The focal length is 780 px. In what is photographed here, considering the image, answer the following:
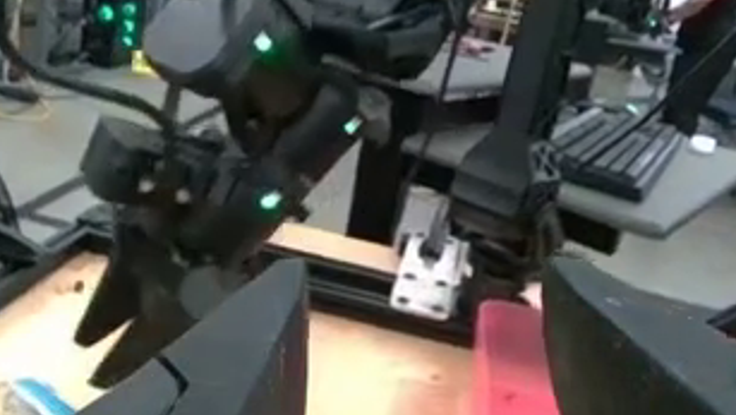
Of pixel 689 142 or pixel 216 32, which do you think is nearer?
pixel 216 32

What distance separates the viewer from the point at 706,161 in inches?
48.32

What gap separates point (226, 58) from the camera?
35.0 cm

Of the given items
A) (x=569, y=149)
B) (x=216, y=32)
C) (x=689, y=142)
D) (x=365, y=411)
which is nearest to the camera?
(x=216, y=32)

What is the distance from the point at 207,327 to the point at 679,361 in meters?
0.047

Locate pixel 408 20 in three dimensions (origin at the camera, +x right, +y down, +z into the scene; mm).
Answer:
(22, -103, 420)

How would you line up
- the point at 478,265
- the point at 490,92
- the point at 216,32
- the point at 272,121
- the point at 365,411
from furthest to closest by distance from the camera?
the point at 490,92 → the point at 478,265 → the point at 365,411 → the point at 272,121 → the point at 216,32

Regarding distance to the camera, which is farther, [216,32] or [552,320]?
[216,32]

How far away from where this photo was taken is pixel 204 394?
6.8 centimetres

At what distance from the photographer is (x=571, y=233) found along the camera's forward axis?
96.2cm

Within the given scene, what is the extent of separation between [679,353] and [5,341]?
1.874 feet

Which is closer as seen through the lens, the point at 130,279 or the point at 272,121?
the point at 272,121

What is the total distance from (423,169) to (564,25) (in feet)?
1.485

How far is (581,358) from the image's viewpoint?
94 mm

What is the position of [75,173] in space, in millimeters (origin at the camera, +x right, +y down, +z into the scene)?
(-1188, -138, 3117)

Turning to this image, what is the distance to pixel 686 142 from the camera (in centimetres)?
128.7

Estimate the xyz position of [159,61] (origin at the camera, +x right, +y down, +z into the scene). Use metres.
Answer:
(-0.099, -0.069, 0.360)

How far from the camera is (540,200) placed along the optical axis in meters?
0.634

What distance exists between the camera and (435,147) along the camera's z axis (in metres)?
1.029

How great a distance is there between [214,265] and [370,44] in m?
0.144

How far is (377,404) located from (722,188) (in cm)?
76.0

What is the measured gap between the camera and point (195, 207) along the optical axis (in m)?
0.404

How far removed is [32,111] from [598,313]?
4047mm
